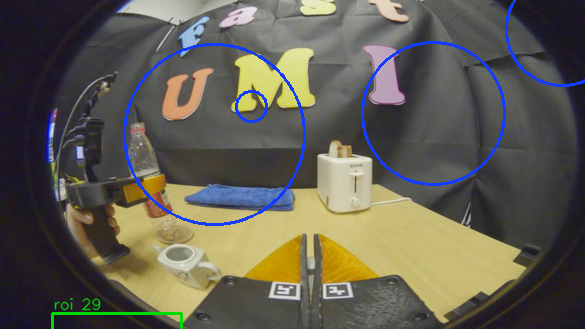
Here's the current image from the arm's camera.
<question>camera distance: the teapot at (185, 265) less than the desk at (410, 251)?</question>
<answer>Yes.</answer>
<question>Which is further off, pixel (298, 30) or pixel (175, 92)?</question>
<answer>pixel (175, 92)</answer>
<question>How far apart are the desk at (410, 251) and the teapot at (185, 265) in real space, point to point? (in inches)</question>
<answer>13.9</answer>
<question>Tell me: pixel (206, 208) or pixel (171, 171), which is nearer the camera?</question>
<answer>pixel (206, 208)</answer>
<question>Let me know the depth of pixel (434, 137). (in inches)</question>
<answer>22.7</answer>
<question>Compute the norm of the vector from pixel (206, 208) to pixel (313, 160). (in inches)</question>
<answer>17.1</answer>
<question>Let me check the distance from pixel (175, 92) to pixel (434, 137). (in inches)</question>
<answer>48.9</answer>
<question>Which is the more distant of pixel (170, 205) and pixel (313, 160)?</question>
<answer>pixel (313, 160)</answer>
